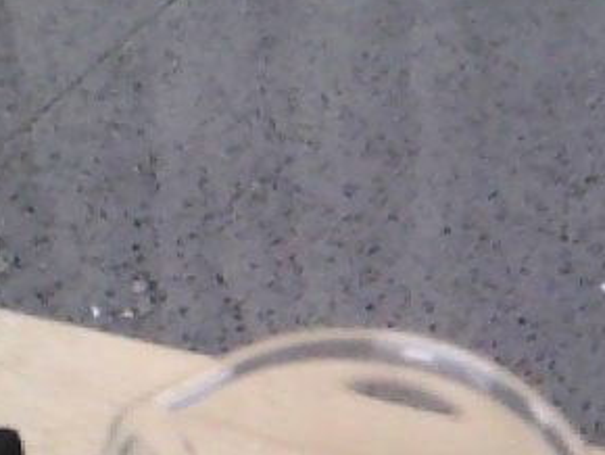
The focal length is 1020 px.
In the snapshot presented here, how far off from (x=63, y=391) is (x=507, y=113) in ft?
0.552

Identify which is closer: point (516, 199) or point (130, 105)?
point (516, 199)

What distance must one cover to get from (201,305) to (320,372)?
120 mm

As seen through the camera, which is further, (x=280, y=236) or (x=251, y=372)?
(x=280, y=236)

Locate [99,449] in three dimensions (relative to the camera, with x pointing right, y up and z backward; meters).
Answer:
(-0.035, -0.038, -0.180)

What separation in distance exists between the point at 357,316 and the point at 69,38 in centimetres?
17.8

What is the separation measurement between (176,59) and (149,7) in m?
0.043

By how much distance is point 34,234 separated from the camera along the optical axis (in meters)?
0.265

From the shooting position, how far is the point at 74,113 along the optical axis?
0.317 m

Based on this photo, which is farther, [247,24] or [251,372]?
[247,24]

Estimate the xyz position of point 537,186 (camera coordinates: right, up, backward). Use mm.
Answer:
(64, 11, -273)

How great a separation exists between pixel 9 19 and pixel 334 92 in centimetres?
13.1

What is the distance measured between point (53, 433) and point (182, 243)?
0.084 metres

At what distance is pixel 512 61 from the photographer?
1.093 ft

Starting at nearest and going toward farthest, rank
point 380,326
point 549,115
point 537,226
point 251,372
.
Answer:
point 251,372, point 380,326, point 537,226, point 549,115

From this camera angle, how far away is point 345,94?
320 mm

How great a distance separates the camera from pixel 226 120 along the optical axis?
0.309 m

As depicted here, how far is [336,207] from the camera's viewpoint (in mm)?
269

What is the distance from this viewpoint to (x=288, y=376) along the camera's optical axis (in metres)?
0.121

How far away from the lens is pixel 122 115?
314 mm

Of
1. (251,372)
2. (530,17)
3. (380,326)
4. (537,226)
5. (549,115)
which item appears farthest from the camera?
(530,17)

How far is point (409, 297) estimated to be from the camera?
0.237 meters

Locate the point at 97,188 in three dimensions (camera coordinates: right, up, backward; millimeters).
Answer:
(-56, 11, -282)
